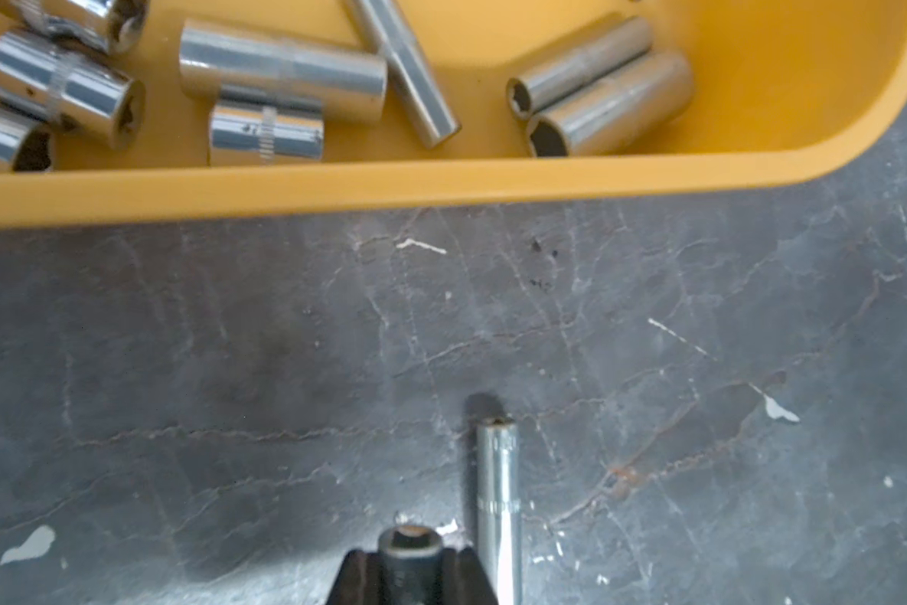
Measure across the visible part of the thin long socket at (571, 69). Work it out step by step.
Real size ≈ 4.8 cm
Edges: (510, 104), (650, 25)
Size in the image = √((650 - 510)² + (104 - 25)²) = 161 px
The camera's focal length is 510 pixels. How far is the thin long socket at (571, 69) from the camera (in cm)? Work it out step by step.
Depth = focal length · real size / size in the image = 510 · 4.8 / 161 = 15.2 cm
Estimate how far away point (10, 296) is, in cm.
12.1
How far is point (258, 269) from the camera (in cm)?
13.5
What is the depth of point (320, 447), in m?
0.137
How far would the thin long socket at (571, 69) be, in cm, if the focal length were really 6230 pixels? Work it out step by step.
Depth = focal length · real size / size in the image = 6230 · 4.8 / 161 = 185.7 cm
